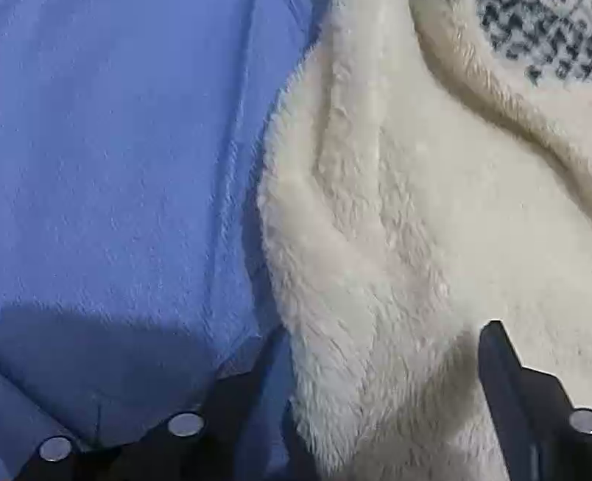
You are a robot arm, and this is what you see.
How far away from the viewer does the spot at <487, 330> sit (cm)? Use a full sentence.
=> The distance between the lens and the spot at <487, 330> is 11.1 cm.
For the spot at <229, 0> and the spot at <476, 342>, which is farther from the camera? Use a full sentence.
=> Of the two, the spot at <229, 0> and the spot at <476, 342>, the farther is the spot at <229, 0>.
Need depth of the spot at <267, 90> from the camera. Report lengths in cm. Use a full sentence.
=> In this image, the depth of the spot at <267, 90> is roughly 17.3 cm.
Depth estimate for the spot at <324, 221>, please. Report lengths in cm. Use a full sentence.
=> The distance from the camera to the spot at <324, 221> is 14.4 cm.
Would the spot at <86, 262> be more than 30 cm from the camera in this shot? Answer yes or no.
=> No
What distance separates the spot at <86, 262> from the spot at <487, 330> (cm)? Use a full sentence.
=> The actual distance between the spot at <86, 262> and the spot at <487, 330> is close to 12.7 cm.
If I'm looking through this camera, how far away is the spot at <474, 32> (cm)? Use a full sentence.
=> Along the camera's viewing axis, the spot at <474, 32> is 16.0 cm out.
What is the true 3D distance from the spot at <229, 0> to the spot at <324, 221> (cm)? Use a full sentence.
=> The real-world distance between the spot at <229, 0> and the spot at <324, 221> is approximately 11.6 cm.
